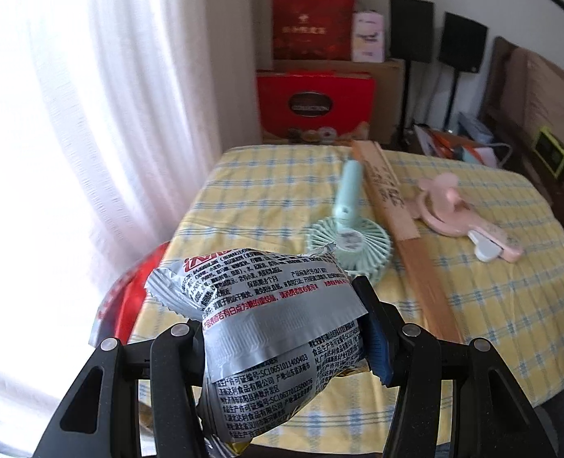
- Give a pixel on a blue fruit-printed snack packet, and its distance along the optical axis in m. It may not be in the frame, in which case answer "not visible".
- not visible
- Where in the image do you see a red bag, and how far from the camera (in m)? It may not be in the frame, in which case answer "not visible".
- 123,305, 0.341 m
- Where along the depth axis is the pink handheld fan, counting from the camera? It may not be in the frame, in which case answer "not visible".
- 0.246 m
